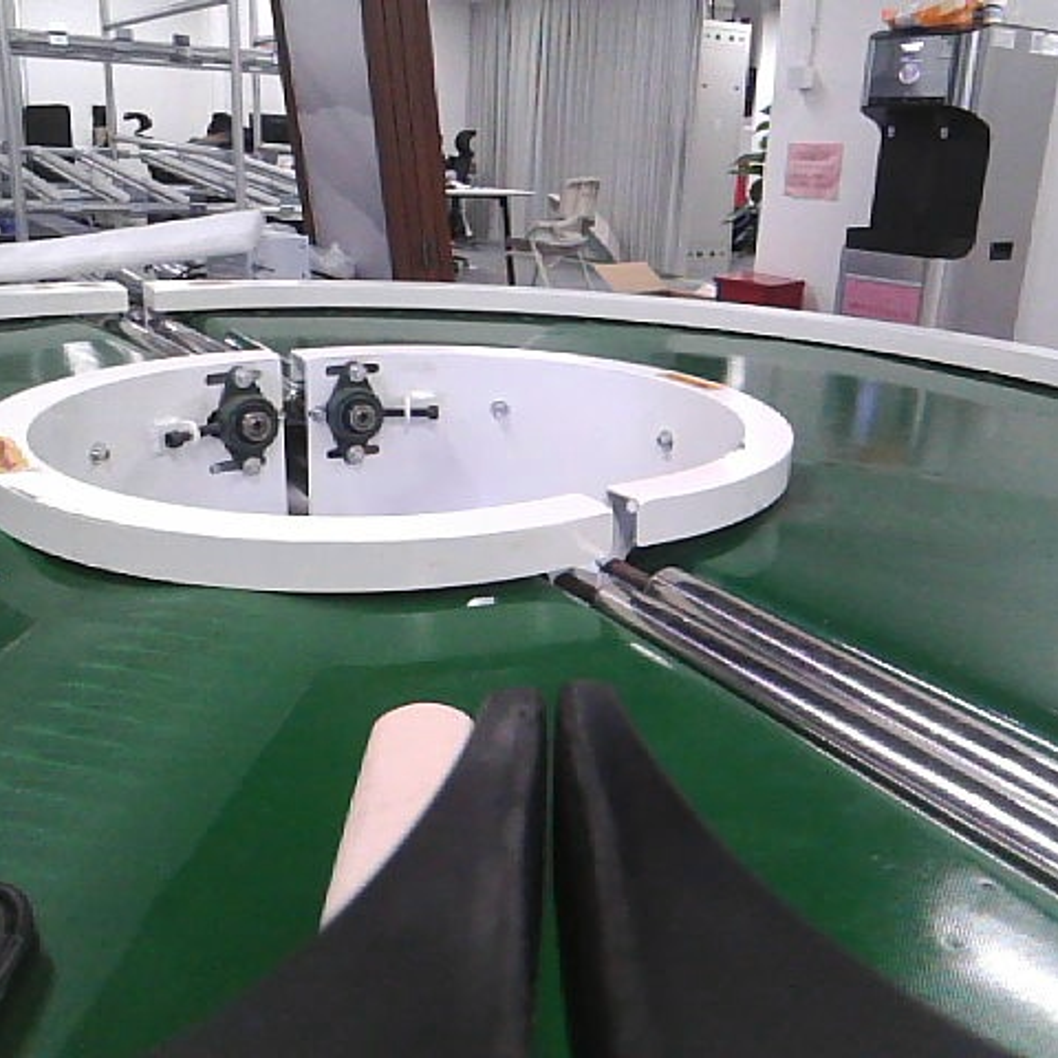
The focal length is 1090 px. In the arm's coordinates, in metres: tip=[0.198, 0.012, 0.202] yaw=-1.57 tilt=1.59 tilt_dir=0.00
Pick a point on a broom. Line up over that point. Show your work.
Broom: pixel (397, 805)
Going straight down, the gripper lands at: (547, 763)
Gap right in the picture ~ -0.038 m
Gap up in the picture ~ 0.184 m (measured parallel to the ground, though from here the point appears below the landing spot)
Picture right, in the arm's axes = (cos(yaw), sin(yaw)) = (cos(-1.57), sin(-1.57)) = (0.001, -1.000)
Picture up, in the arm's axes = (-sin(yaw), cos(yaw)) = (1.000, 0.001)
Move = gap right * picture right + gap up * picture up = -0.038 * (0.001, -1.000) + 0.184 * (1.000, 0.001) = (0.184, 0.038) m
Target = tip + move = (0.198, 0.012) + (0.184, 0.038) = (0.382, 0.050) m
Distance to move = sqrt(0.184**2 + 0.038**2) = 0.188 m
Lined up already (within 0.02 m)? 0.188 >= 0.02, so no
